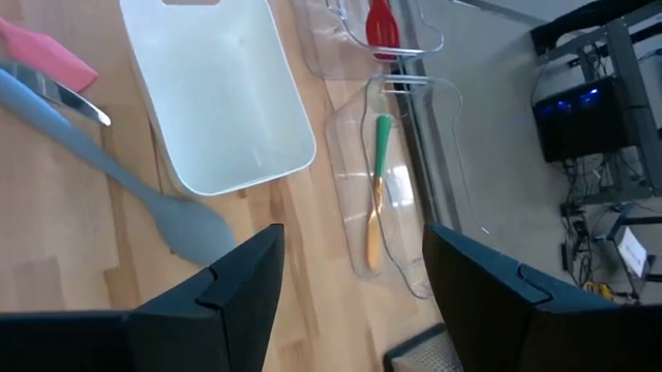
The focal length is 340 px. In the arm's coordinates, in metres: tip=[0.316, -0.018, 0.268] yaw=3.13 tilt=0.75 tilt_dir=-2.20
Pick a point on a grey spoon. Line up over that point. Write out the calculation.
Grey spoon: at (197, 234)
Going straight down, the gripper lands at: (211, 256)
Error right in the picture ≈ -0.016 m
Error up in the picture ≈ 0.023 m
Picture right, in the arm's axes = (cos(yaw), sin(yaw)) = (cos(3.13), sin(3.13)) = (-1.000, 0.012)
Picture up, in the arm's axes = (-sin(yaw), cos(yaw)) = (-0.012, -1.000)
Move = error right * picture right + error up * picture up = -0.016 * (-1.000, 0.012) + 0.023 * (-0.012, -1.000) = (0.016, -0.023) m
Goal = tip + move = (0.316, -0.018) + (0.016, -0.023) = (0.332, -0.041) m
Length of the move = sqrt(0.016^2 + (-0.023)^2) = 0.028 m
Lined up before the move (within 0.02 m)? 0.028 >= 0.02, so no
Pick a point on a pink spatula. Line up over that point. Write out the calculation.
Pink spatula: at (35, 50)
Going straight down, the gripper lands at: (211, 256)
Error right in the picture ≈ -0.169 m
Error up in the picture ≈ 0.178 m
Picture right, in the arm's axes = (cos(yaw), sin(yaw)) = (cos(3.13), sin(3.13)) = (-1.000, 0.012)
Picture up, in the arm's axes = (-sin(yaw), cos(yaw)) = (-0.012, -1.000)
Move = error right * picture right + error up * picture up = -0.169 * (-1.000, 0.012) + 0.178 * (-0.012, -1.000) = (0.167, -0.180) m
Goal = tip + move = (0.316, -0.018) + (0.167, -0.180) = (0.483, -0.198) m
Length of the move = sqrt(0.167^2 + (-0.180)^2) = 0.246 m
Lined up before the move (within 0.02 m)? 0.246 >= 0.02, so no
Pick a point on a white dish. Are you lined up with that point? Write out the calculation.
White dish: at (231, 123)
Going straight down, the gripper lands at: (211, 256)
Error right in the picture ≈ 0.009 m
Error up in the picture ≈ 0.149 m
Picture right, in the arm's axes = (cos(yaw), sin(yaw)) = (cos(3.13), sin(3.13)) = (-1.000, 0.012)
Picture up, in the arm's axes = (-sin(yaw), cos(yaw)) = (-0.012, -1.000)
Move = error right * picture right + error up * picture up = 0.009 * (-1.000, 0.012) + 0.149 * (-0.012, -1.000) = (-0.011, -0.149) m
Goal = tip + move = (0.316, -0.018) + (-0.011, -0.149) = (0.305, -0.167) m
Length of the move = sqrt((-0.011)^2 + (-0.149)^2) = 0.149 m
Lined up (within 0.02 m)? 0.149 >= 0.02, so no
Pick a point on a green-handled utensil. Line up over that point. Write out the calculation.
Green-handled utensil: at (385, 119)
Going straight down, the gripper lands at: (211, 256)
Error right in the picture ≈ 0.234 m
Error up in the picture ≈ 0.204 m
Picture right, in the arm's axes = (cos(yaw), sin(yaw)) = (cos(3.13), sin(3.13)) = (-1.000, 0.012)
Picture up, in the arm's axes = (-sin(yaw), cos(yaw)) = (-0.012, -1.000)
Move = error right * picture right + error up * picture up = 0.234 * (-1.000, 0.012) + 0.204 * (-0.012, -1.000) = (-0.236, -0.201) m
Goal = tip + move = (0.316, -0.018) + (-0.236, -0.201) = (0.080, -0.219) m
Length of the move = sqrt((-0.236)^2 + (-0.201)^2) = 0.310 m
Lined up before the move (within 0.02 m)? 0.310 >= 0.02, so no
